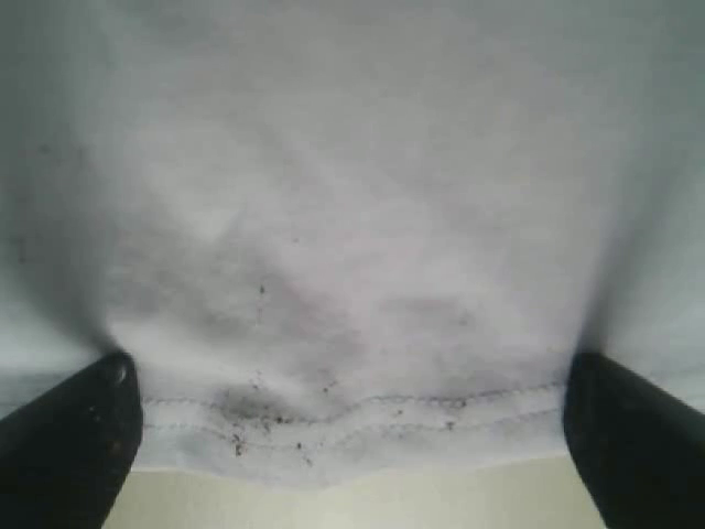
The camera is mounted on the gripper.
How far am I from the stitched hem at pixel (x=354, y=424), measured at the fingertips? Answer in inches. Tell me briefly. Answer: Measured from the fingertips, the stitched hem at pixel (x=354, y=424) is 0.3in away.
